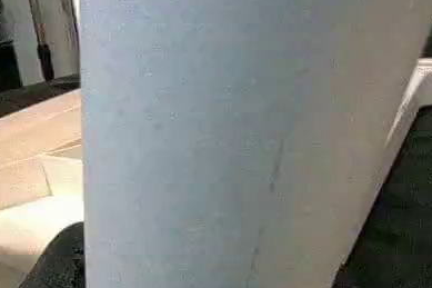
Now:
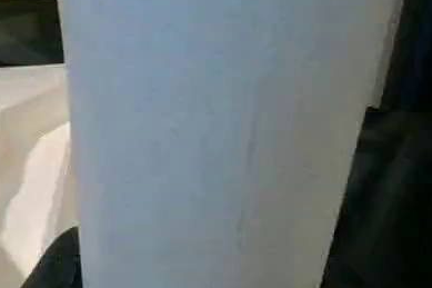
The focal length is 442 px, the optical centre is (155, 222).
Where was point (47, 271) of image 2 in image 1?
on the gripper
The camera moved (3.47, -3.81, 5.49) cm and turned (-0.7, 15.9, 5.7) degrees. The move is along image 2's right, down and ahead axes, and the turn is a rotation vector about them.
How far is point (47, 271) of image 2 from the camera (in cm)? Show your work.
Same point in image 1: it moves with the camera, so can't triangulate
Estimated depth: about 7.6 cm
